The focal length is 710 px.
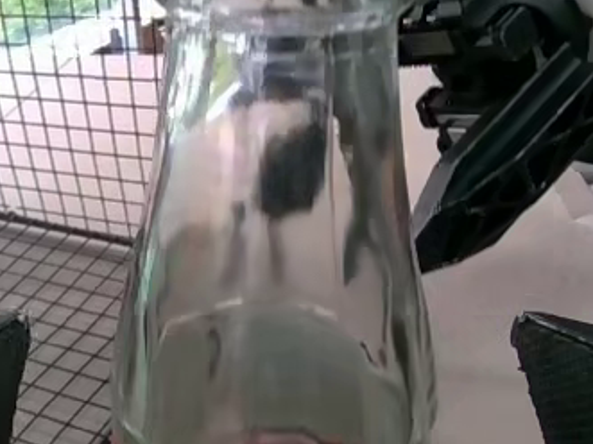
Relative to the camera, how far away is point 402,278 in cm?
9.5

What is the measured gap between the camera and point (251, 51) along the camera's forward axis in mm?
84

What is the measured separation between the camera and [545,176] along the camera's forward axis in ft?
0.618

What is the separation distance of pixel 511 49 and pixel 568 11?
0.069ft

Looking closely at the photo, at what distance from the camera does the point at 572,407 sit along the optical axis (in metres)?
0.089

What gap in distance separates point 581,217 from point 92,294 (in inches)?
9.48

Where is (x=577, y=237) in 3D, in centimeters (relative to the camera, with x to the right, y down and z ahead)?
(13.1, 0.8, 35.0)

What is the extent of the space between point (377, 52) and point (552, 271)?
0.844 ft

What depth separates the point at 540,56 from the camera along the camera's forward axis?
20.1cm

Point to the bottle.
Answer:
(271, 307)

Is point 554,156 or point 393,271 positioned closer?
point 393,271

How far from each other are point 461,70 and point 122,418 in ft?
0.520

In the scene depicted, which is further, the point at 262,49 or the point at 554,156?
the point at 554,156

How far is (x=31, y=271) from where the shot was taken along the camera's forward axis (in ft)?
1.035

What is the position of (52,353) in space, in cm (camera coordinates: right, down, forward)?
(-9.4, 5.1, 26.3)

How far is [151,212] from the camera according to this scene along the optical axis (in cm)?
9.1

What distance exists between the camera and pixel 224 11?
0.083 m
